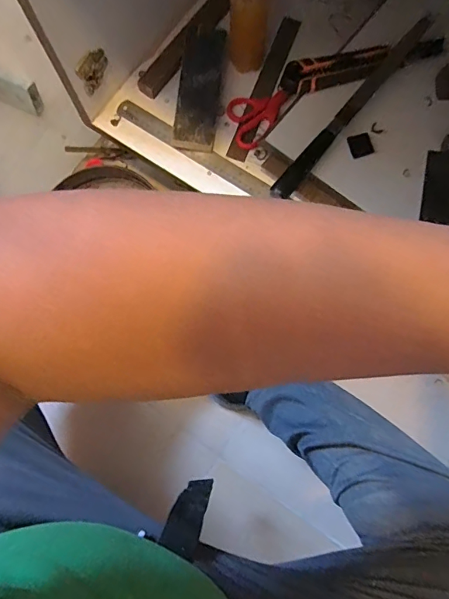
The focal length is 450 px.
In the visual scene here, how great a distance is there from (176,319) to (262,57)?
2.094 ft

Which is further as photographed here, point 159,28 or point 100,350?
point 159,28

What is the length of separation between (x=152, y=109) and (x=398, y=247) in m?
0.596

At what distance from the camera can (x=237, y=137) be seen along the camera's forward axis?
0.647 m

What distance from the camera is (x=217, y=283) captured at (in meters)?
0.153

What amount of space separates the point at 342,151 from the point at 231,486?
20.12 inches

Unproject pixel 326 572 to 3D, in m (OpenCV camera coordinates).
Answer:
(0.094, 0.252, 0.412)

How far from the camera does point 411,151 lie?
1.939 ft

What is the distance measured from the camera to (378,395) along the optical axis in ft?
2.297

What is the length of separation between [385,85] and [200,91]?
255 millimetres

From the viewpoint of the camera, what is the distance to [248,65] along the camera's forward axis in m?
0.665

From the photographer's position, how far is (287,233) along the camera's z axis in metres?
0.157

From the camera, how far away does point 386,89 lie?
59.9cm

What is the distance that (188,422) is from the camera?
2.327 ft

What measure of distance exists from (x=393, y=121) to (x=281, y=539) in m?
0.609

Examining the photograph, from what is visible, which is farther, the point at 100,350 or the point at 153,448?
the point at 153,448

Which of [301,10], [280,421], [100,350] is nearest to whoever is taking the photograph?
[100,350]

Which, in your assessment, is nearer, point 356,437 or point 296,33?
point 356,437

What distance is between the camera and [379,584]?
0.399 metres

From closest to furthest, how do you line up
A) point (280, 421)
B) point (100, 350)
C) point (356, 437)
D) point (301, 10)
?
point (100, 350), point (356, 437), point (280, 421), point (301, 10)

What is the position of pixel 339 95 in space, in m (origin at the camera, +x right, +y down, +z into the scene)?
(0.154, -0.273, 0.598)

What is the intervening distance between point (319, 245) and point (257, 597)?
38.3 cm

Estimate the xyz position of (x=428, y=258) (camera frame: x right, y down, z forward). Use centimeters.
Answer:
(7.4, -1.5, 16.1)
